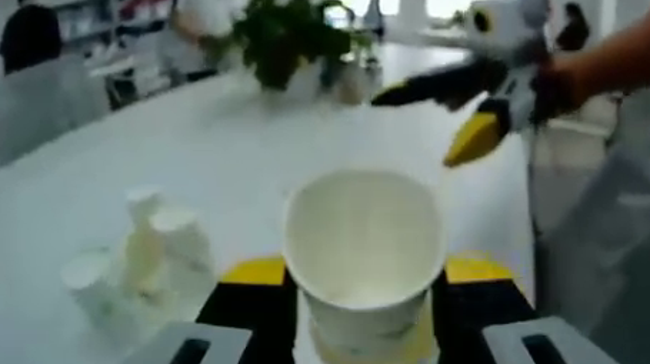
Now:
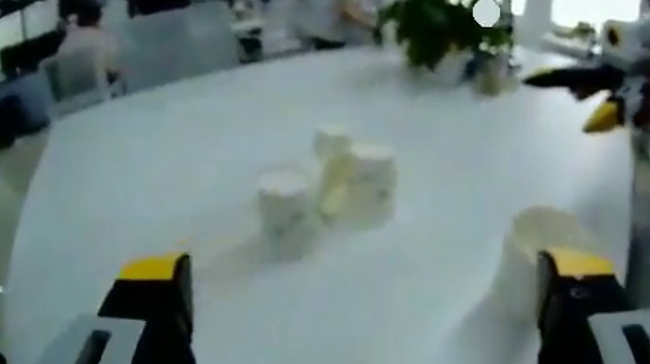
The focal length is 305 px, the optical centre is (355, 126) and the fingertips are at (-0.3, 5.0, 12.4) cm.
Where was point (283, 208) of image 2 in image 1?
[90, 298]
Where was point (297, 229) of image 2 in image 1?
[115, 318]
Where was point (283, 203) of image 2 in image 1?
[87, 294]
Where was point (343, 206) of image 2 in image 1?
[166, 280]
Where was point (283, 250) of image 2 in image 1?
[116, 334]
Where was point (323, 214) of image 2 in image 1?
[144, 294]
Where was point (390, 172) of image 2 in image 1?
[195, 240]
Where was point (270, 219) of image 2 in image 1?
[89, 307]
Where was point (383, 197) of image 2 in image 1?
[198, 269]
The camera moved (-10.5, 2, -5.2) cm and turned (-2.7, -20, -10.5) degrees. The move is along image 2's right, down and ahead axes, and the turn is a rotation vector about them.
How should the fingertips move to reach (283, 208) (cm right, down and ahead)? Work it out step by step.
Same point in image 1: (90, 298)
Lens distortion: too large to triangulate
Depth: about 26.3 cm
Right of the camera: about -6.6 cm
Down from the camera: about 7.3 cm
Offset = (right, down, depth) - fingertips = (-6.6, 7.3, 26.3) - (-0.3, 5.0, 12.4) = (-6.3, 2.3, 13.9) cm
Between the fingers? no
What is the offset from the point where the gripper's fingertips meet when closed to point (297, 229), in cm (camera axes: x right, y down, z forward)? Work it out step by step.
Same point in image 1: (115, 318)
Lens distortion: too large to triangulate
Depth: about 27.4 cm
Right of the camera: about -5.5 cm
Down from the camera: about 9.7 cm
Offset = (right, down, depth) - fingertips = (-5.5, 9.7, 27.4) - (-0.3, 5.0, 12.4) = (-5.2, 4.7, 15.0) cm
Between the fingers? no
